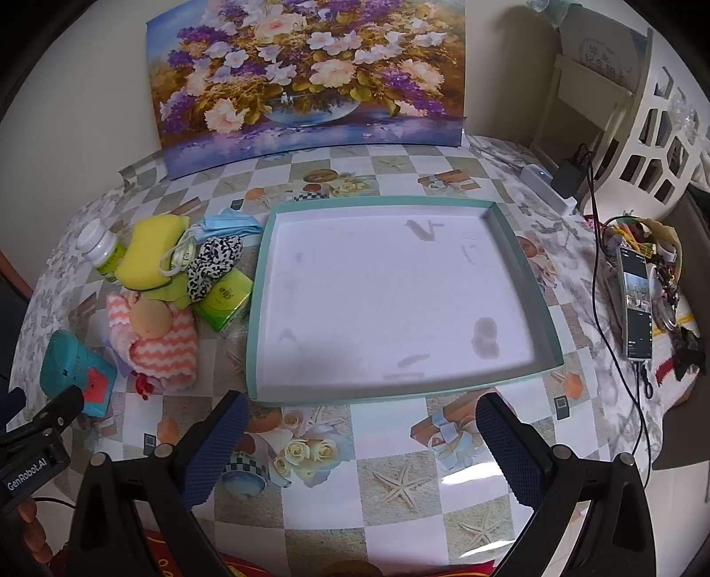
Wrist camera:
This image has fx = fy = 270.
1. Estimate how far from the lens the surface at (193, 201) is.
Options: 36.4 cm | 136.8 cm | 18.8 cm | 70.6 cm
36.4 cm
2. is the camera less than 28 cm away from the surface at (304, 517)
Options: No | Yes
Yes
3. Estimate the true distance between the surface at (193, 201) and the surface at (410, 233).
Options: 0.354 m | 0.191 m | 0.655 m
0.354 m
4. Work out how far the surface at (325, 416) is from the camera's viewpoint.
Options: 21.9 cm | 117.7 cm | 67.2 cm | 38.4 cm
21.9 cm
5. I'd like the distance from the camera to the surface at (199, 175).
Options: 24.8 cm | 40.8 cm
40.8 cm
